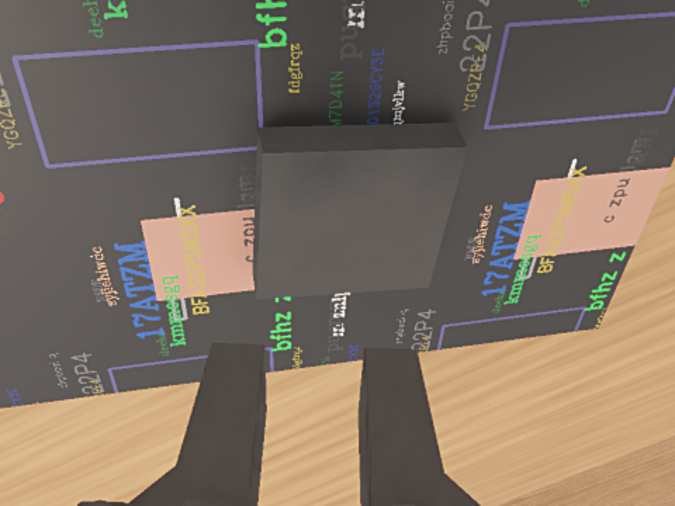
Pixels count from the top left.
Between the book located at column 142, row 173 and the spot at pixel column 293, row 467, what's closest to the camera? book located at column 142, row 173
Between the spot at pixel column 130, row 21 and the spot at pixel column 352, row 167, what's closest to the camera? spot at pixel column 130, row 21
Between the spot at pixel column 370, row 65 and the spot at pixel column 89, row 425, what's closest to the camera? spot at pixel column 370, row 65
